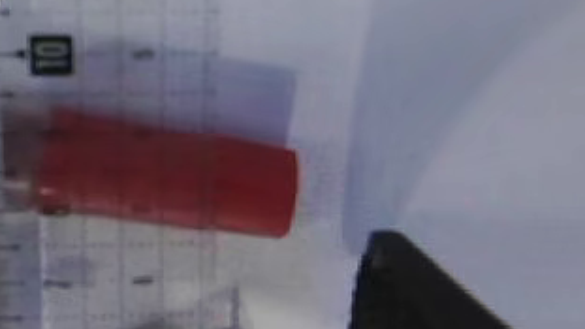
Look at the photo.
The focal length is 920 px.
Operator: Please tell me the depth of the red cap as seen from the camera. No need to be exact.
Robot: 12 cm
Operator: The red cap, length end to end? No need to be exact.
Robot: 3 cm
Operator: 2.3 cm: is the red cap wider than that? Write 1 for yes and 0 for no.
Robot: 0
